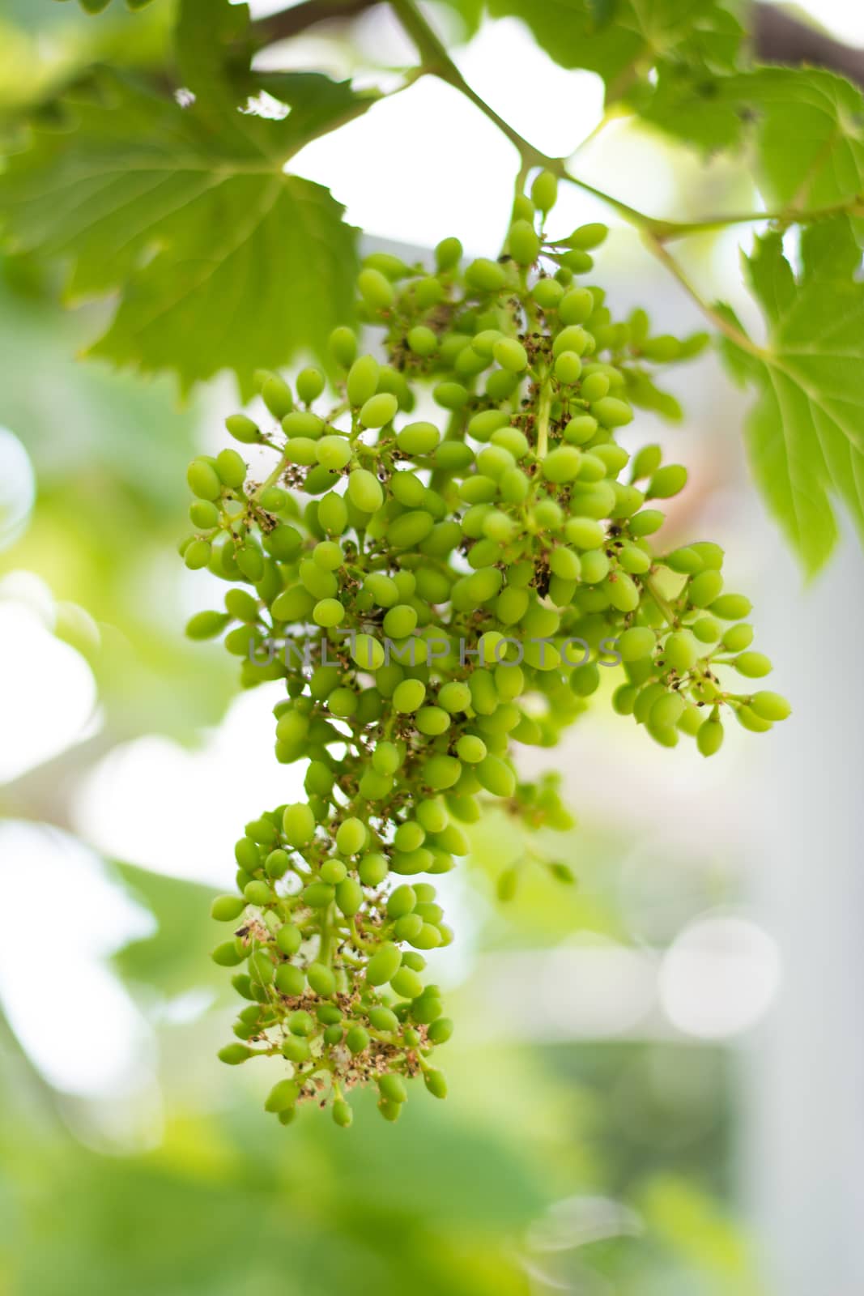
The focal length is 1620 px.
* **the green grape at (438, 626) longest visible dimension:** 16 cm.
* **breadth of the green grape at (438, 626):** 11 cm.
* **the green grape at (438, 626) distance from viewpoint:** 28 cm.
